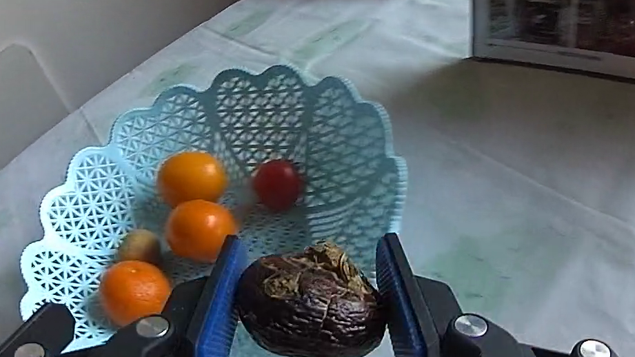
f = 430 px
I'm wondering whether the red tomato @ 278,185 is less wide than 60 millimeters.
Yes

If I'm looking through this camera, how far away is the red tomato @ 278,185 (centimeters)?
24.1 centimeters

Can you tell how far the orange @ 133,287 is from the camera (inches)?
7.6 inches

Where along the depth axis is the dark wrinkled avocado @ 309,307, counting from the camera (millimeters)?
95 millimeters

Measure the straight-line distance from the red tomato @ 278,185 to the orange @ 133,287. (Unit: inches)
3.9 inches

